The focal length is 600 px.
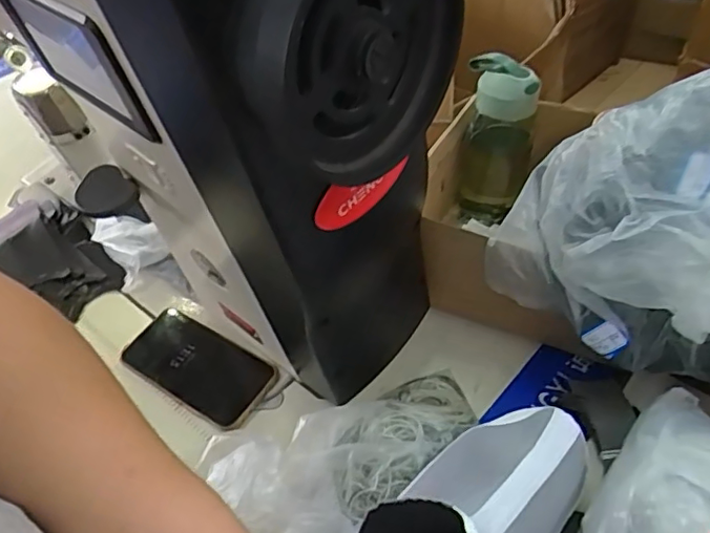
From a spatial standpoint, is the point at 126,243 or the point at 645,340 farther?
the point at 126,243

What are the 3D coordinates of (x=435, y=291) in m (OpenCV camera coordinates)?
(0.078, 0.024, 0.587)

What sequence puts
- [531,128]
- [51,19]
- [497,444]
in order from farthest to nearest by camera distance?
[531,128], [497,444], [51,19]

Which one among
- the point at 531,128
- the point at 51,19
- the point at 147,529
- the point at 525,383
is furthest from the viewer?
the point at 531,128

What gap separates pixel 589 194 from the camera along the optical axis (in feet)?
1.484

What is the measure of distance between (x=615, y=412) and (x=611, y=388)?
0.040 metres

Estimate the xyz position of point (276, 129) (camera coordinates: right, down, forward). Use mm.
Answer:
(-34, -60, 262)

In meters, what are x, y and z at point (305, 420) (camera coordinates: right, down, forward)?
(-0.040, 0.123, 0.480)

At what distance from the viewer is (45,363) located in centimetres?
29.6

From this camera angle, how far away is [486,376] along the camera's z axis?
0.560 metres

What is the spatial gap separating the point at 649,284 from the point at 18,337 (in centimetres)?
37.9

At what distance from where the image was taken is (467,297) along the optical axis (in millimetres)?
574

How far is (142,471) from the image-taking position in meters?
0.280

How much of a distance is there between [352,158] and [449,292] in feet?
1.050

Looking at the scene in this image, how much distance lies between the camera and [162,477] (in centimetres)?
28.2

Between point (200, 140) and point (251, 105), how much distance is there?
0.209 feet

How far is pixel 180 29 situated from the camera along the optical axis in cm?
23.9

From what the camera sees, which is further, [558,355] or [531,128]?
[531,128]

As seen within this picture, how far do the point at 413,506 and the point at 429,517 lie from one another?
0.035ft

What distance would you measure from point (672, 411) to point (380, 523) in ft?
0.743

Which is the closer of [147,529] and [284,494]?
[147,529]

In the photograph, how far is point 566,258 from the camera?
45.1 cm

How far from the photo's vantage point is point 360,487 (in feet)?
1.480
